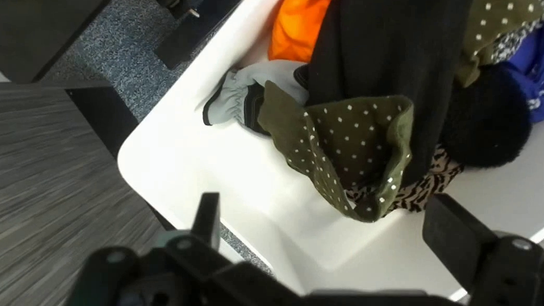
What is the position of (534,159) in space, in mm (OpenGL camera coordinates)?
(259, -6, -394)

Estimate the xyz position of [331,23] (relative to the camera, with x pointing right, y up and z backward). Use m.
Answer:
(0.053, 0.117, -0.349)

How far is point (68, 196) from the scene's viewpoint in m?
0.68

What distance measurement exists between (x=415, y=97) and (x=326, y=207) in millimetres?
191

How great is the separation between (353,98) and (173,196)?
0.18m

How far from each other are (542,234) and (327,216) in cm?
22.4

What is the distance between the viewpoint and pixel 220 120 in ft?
1.41

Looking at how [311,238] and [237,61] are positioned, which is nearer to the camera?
[237,61]

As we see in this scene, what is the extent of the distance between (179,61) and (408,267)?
3.358ft

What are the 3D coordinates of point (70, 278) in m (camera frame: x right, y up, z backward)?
(-0.316, -0.196, -0.583)

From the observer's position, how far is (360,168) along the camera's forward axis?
0.38m

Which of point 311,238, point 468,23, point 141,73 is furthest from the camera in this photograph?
point 141,73

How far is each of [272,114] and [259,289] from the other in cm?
31.0

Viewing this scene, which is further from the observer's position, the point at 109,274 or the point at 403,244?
the point at 403,244

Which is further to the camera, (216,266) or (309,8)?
(309,8)

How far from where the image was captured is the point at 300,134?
37.4 cm

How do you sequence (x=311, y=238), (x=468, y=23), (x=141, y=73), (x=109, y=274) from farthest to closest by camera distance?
1. (x=141, y=73)
2. (x=311, y=238)
3. (x=468, y=23)
4. (x=109, y=274)

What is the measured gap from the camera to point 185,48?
122.9 cm

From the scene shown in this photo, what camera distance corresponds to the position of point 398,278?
0.41 meters

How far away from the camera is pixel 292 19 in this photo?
363 mm

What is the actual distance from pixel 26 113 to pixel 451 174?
73.7 cm

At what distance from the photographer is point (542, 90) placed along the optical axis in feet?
1.29

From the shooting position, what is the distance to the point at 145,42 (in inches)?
48.99
